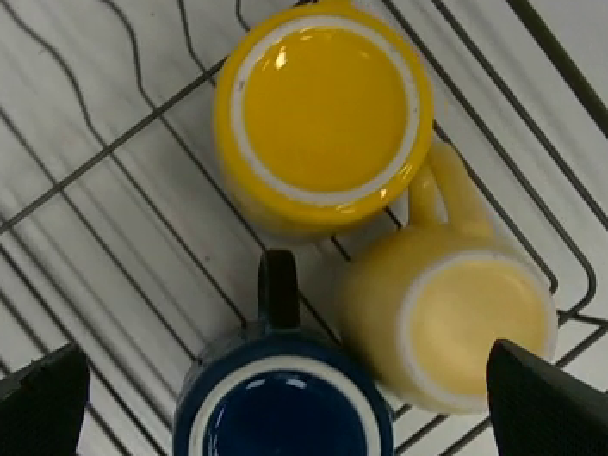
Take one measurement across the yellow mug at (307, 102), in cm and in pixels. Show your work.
Physical size ≈ 8.2 cm
Opposite edges: (251, 31), (388, 205)
Size in pixels = sqrt((388 - 251)^2 + (205 - 31)^2) = 221 px
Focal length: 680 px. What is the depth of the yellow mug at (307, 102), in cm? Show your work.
Depth = focal length * physical size / size in pixels = 680 * 8.2 / 221 = 25.2 cm
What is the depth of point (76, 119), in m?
0.35
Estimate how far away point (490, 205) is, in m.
0.36
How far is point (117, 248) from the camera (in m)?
0.35
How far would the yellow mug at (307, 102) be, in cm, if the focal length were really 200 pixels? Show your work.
Depth = focal length * physical size / size in pixels = 200 * 8.2 / 221 = 7.4 cm
